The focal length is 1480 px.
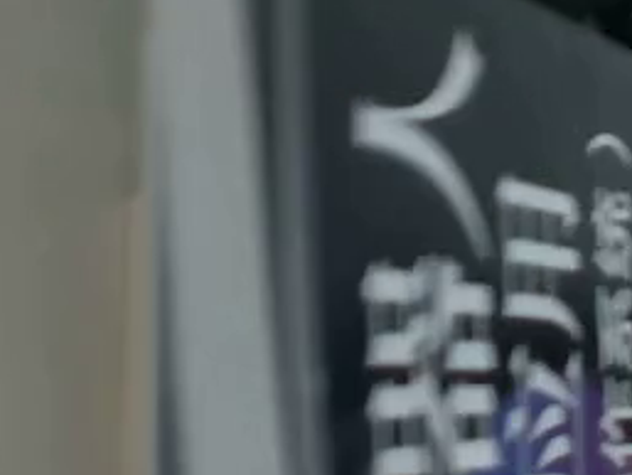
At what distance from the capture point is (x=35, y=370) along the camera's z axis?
29.7cm

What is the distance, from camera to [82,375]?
30.7cm

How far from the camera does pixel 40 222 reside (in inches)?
12.04

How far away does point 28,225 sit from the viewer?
0.303 metres

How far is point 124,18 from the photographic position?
33.6 centimetres

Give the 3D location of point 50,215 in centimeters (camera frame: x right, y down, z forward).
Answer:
(-5.3, -0.4, 30.8)

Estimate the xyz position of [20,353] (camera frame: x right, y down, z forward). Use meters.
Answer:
(-0.057, 0.023, 0.295)

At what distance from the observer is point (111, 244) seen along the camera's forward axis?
0.321 metres

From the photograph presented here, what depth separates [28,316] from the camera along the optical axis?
29.9cm

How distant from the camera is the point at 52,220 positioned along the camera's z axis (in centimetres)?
30.8

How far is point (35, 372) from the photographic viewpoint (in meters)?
0.297
